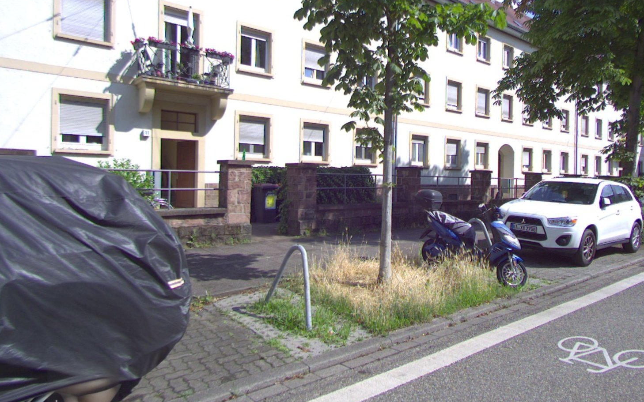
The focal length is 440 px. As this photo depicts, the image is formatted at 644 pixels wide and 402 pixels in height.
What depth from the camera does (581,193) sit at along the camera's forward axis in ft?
32.6

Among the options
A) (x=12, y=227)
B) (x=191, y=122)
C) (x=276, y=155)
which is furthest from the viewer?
(x=276, y=155)

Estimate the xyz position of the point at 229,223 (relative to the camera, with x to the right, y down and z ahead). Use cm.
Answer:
(-179, 41, 868)

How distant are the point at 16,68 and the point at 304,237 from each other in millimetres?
8731

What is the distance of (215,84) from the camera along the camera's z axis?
13757 millimetres

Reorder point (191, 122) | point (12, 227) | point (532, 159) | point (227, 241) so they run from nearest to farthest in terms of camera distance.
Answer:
point (12, 227) → point (227, 241) → point (191, 122) → point (532, 159)

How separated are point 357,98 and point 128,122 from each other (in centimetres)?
973

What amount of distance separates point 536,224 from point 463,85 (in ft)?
54.4

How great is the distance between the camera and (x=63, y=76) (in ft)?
39.7

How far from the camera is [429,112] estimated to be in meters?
21.3

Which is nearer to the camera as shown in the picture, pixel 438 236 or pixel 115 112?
pixel 438 236

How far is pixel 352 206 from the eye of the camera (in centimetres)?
1064

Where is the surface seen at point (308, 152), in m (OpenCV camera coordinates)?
(-0.51, -1.92, 17.72)

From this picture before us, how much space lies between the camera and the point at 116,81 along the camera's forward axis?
42.3 ft

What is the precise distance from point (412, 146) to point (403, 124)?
131 cm

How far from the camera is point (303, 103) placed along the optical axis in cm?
1682

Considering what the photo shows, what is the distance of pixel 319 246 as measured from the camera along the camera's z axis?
8476 millimetres

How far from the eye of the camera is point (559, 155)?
98.7 ft

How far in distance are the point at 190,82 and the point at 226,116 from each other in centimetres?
199

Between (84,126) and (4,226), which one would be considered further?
(84,126)

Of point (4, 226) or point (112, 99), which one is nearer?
point (4, 226)

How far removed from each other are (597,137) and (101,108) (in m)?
35.7

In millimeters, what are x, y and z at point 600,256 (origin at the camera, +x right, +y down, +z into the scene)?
(5737, 1102, 8848)
